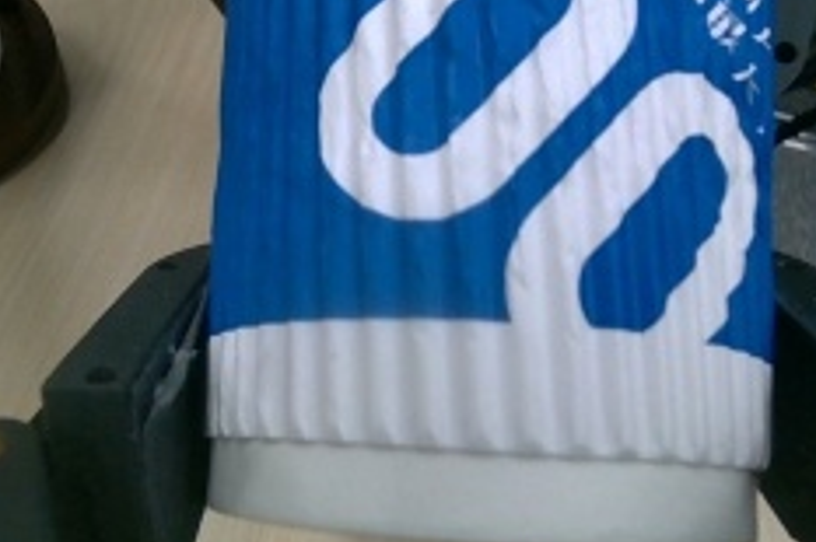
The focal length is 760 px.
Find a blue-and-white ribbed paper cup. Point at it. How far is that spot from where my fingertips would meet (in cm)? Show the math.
Where the fingertips would meet: pixel (465, 295), depth: about 11.4 cm
Blue-and-white ribbed paper cup: pixel (488, 309), depth: about 6.1 cm
Forward = object depth - fingertip depth = 6.1 - 11.4 = -5.3 cm
Right of the fingertips: about -0.3 cm
Down from the fingertips: about -0.2 cm
Total distance = sqrt(forward^2 + right^2 + down^2) = sqrt((-5.3)^2 + (-0.3)^2 + (-0.2)^2) = 5.3 cm
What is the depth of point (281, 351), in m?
0.066
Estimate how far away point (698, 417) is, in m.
0.062
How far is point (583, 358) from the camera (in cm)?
6.0
